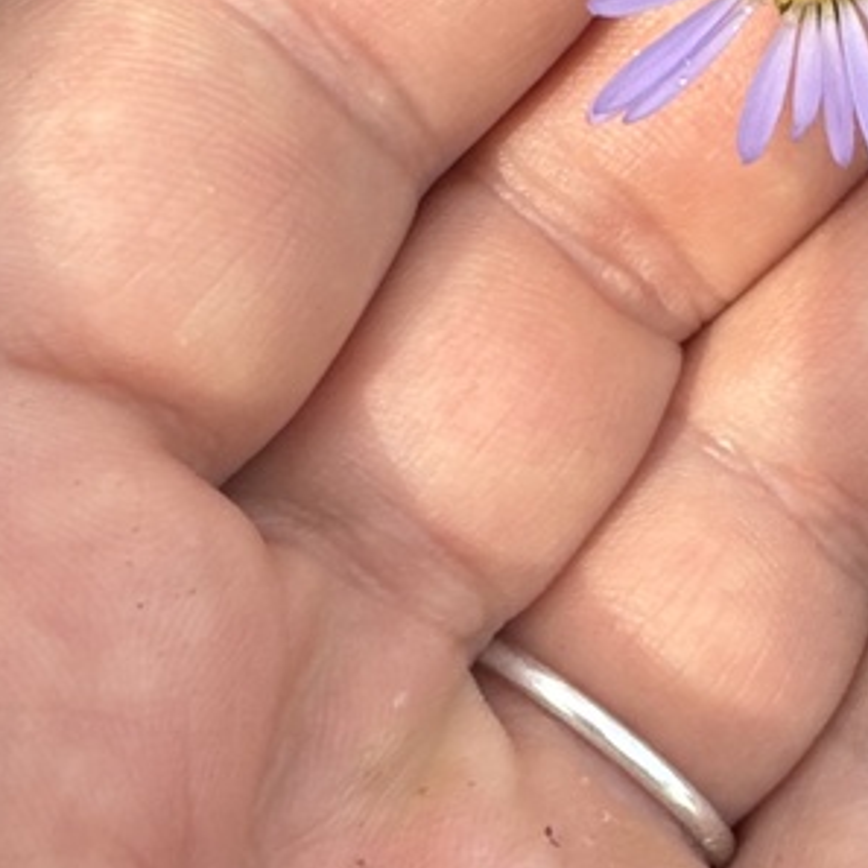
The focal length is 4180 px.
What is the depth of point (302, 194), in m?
0.26
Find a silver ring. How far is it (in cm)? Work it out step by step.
Location: (615, 746)
Edge pixels: (486, 644), (732, 846)
Apparent size = √((732 − 486)² + (846 − 644)²) = 318 px
Actual size ≈ 2.1 cm
Distance = focal length × actual size ÷ apparent size = 4180 × 2.1 ÷ 318 = 27.6 cm
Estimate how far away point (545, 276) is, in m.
0.27
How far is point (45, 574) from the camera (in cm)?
24.2
